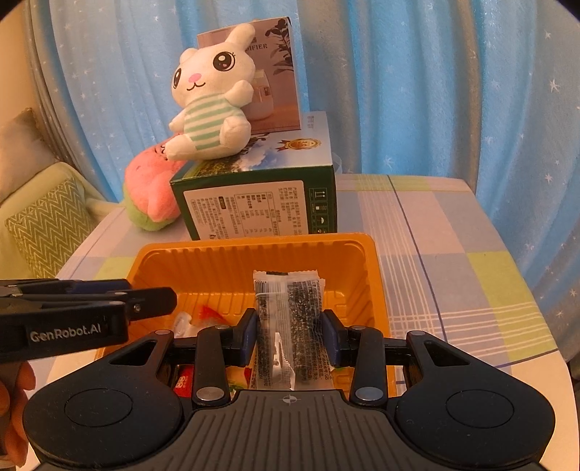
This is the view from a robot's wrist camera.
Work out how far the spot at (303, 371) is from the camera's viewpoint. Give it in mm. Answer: ~125mm.
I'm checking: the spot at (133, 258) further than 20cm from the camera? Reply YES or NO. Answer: YES.
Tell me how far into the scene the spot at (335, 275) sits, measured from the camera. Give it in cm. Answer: ~28.9cm.
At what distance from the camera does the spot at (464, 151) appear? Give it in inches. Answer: ~17.0in.
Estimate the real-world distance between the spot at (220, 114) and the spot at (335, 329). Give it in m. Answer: ~0.278m.
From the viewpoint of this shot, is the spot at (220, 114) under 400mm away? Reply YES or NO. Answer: YES.
